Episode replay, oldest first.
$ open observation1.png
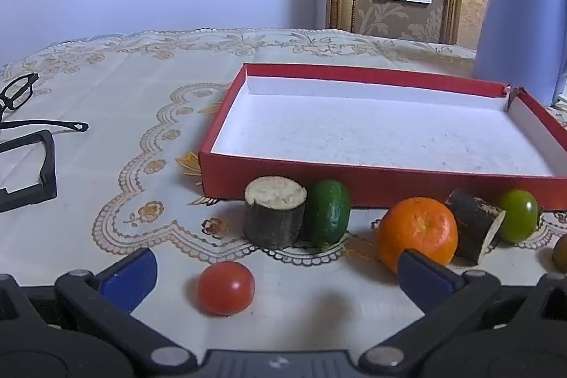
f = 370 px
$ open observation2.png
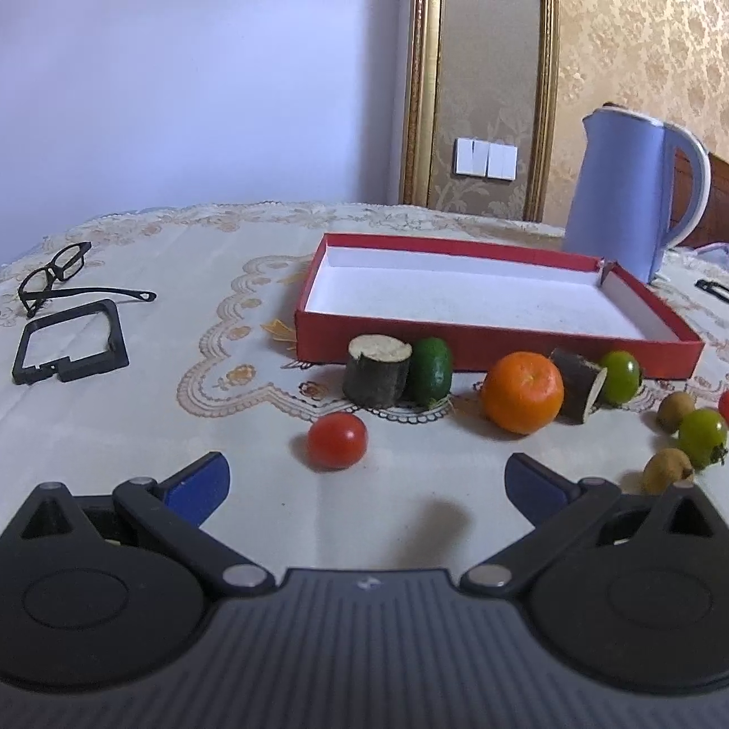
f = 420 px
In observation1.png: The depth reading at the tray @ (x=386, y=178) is 0.21 m.
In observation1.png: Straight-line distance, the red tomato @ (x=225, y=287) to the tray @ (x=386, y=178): 0.12 m.
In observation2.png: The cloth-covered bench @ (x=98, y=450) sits 0.18 m from the camera.
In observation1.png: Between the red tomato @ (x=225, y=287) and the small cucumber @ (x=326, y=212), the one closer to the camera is the red tomato.
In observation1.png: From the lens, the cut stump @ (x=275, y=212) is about 0.19 m away.
